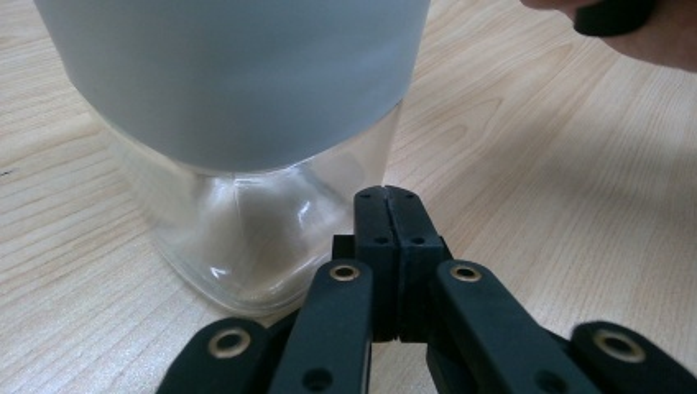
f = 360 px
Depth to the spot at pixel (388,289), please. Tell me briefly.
From where the picture was taken, the spot at pixel (388,289) is about 0.082 metres away.
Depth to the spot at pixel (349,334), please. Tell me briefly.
From where the picture was taken, the spot at pixel (349,334) is about 0.057 metres away.
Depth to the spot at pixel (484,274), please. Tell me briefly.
From where the picture was taken, the spot at pixel (484,274) is about 0.073 metres away.
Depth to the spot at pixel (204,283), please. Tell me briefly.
From where the picture was taken, the spot at pixel (204,283) is about 0.170 metres away.
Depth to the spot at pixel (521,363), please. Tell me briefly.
From where the picture was taken, the spot at pixel (521,363) is about 0.051 metres away.
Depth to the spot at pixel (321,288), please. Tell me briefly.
From where the picture was taken, the spot at pixel (321,288) is about 0.069 metres away.
